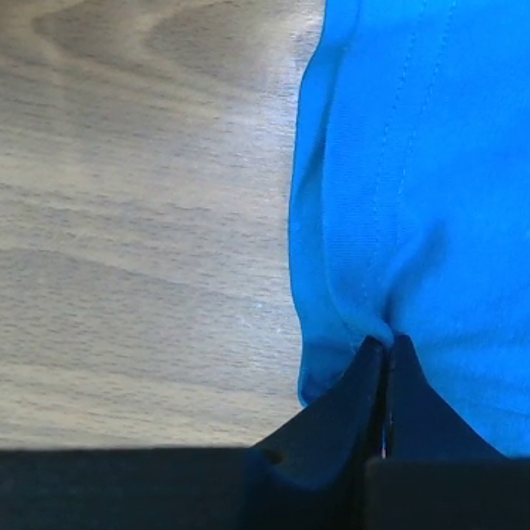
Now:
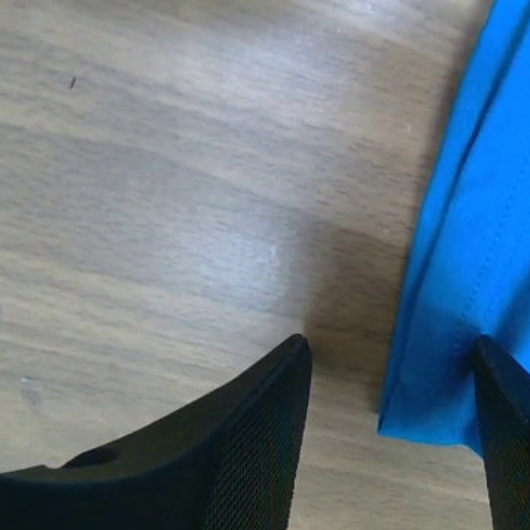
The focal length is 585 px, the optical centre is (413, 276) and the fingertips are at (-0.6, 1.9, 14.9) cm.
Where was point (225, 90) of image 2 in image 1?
[103, 188]
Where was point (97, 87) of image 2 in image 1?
out of view
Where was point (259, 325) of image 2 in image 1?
[181, 394]
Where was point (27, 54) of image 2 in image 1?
out of view
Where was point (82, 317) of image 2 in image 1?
[23, 405]
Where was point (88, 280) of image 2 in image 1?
[22, 371]
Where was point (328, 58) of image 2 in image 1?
[184, 147]
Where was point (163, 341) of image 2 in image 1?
[94, 419]
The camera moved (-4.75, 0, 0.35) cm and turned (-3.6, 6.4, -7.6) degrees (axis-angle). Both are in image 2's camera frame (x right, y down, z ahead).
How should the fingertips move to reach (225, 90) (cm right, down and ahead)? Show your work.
In image 1: (103, 188)
Lens distortion: small
With the camera's turn undone = (103, 188) rotated by (3.6, -6.4, 7.6) degrees = (27, 94)
Disparity in x = 27 - 225 = -198 px
Pixels from centre = 27 - 413 = -386 px
Depth = (focal length × move right - pixels from centre × move ahead) / disparity = (585 × (-4.75) - (-386) × 0.35) / (-198) = (-2778.75 - (-135.1)) / (-198) = -2643.65 / (-198) = 13.4 cm
Right of the camera = (x - centre x) × depth / focal length = (225 - 413) × 13.4 / 585 = -4.3 cm
Down from the camera = (y - centre y) × depth / focal length = (90 - 276) × 13.4 / 585 = -4.3 cm
Offset = (right, down, depth) - fingertips = (-4.3, -4.3, 13.4) - (-0.6, 1.9, 14.9) = (-3.7, -6.2, -1.5) cm
Between the fingers? no
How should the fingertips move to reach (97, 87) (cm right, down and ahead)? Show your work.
In image 1: out of view, so can't triangulate
Depth by eye ≈ 13.2 cm
Right of the camera = (x - centre x) × depth / focal length = (97 - 413) × 13.2 / 585 = -7.1 cm
Down from the camera = (y - centre y) × depth / focal length = (87 - 276) × 13.2 / 585 = -4.3 cm
Offset = (right, down, depth) - fingertips = (-7.1, -4.3, 13.2) - (-0.6, 1.9, 14.9) = (-6.5, -6.2, -1.7) cm
Between the fingers? no
